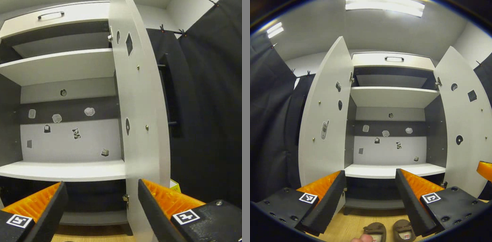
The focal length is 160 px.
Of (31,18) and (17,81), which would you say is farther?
(17,81)

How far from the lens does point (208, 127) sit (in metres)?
0.864

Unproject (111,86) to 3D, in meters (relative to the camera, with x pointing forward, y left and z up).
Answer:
(0.732, 0.045, 0.197)

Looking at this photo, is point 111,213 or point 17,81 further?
point 17,81

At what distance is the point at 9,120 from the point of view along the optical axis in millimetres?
544

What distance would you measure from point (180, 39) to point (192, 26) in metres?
0.209

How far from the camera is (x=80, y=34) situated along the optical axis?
1.743 feet

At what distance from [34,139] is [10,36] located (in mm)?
572

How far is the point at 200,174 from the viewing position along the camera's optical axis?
0.858m

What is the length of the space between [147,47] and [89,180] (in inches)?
15.74

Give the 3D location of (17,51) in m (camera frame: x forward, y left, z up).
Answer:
(0.539, 0.500, 0.385)

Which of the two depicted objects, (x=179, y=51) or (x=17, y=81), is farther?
(x=179, y=51)

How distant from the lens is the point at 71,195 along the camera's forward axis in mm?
603

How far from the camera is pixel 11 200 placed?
16.84 inches

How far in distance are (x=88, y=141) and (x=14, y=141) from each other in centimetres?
36.4

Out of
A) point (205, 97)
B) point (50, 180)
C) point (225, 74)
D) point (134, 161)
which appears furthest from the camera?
point (205, 97)

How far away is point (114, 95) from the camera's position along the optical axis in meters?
0.729

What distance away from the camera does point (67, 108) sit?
27.40 inches

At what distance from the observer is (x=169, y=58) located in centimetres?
97.0

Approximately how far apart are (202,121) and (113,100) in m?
0.634

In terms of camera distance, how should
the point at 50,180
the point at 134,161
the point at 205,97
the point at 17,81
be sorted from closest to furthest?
the point at 134,161, the point at 50,180, the point at 17,81, the point at 205,97

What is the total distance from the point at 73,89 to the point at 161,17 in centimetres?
187.8

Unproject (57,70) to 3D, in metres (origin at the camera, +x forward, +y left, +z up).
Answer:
(0.561, 0.265, 0.244)
